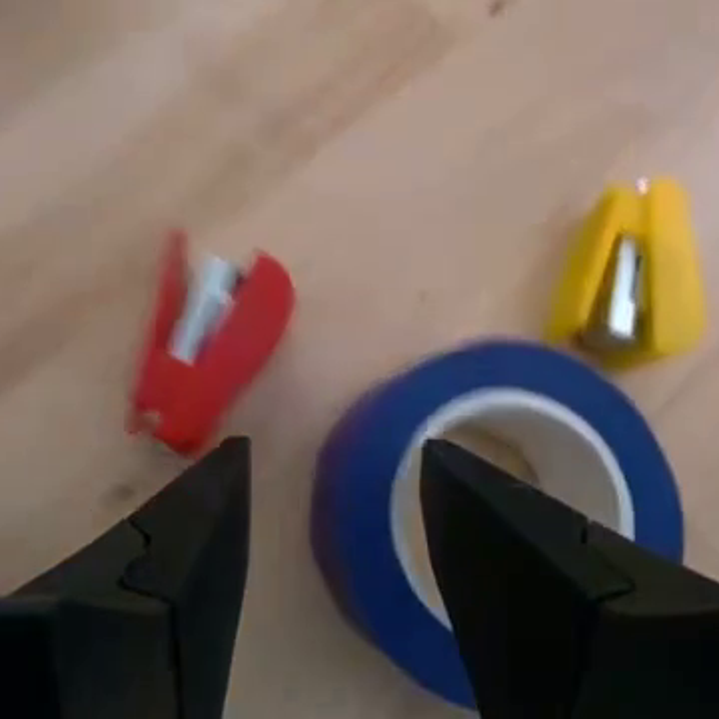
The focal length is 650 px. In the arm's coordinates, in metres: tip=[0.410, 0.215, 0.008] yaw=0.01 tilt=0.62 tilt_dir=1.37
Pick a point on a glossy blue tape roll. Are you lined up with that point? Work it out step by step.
Glossy blue tape roll: pixel (368, 496)
Where the gripper would land if lowered straight down: (342, 470)
Gap right in the picture ≈ 0.003 m
Gap up in the picture ≈ -0.004 m
Picture right, in the arm's axes = (cos(yaw), sin(yaw)) = (cos(0.01), sin(0.01)) = (1.000, 0.010)
Picture up, in the arm's axes = (-sin(yaw), cos(yaw)) = (-0.010, 1.000)
Move = gap right × picture right + gap up × picture up = 0.003 × (1.000, 0.010) + (-0.004) × (-0.010, 1.000) = (0.003, -0.004) m
Target = tip + move = (0.410, 0.215) + (0.003, -0.004) = (0.413, 0.211) m
Distance to move = √(0.003² + (-0.004)²) = 0.005 m
Lined up (within 0.02 m)? 0.005 < 0.02, so yes
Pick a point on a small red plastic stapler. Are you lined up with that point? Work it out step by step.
Small red plastic stapler: pixel (208, 344)
Where the gripper would land if lowered straight down: (342, 470)
Gap right in the picture ≈ -0.023 m
Gap up in the picture ≈ 0.022 m
Picture right, in the arm's axes = (cos(yaw), sin(yaw)) = (cos(0.01), sin(0.01)) = (1.000, 0.010)
Picture up, in the arm's axes = (-sin(yaw), cos(yaw)) = (-0.010, 1.000)
Move = gap right × picture right + gap up × picture up = -0.023 × (1.000, 0.010) + 0.022 × (-0.010, 1.000) = (-0.023, 0.022) m
Target = tip + move = (0.410, 0.215) + (-0.023, 0.022) = (0.387, 0.237) m
Distance to move = √((-0.023)² + 0.022²) = 0.032 m
Lined up (within 0.02 m)? 0.032 ≥ 0.02, so no
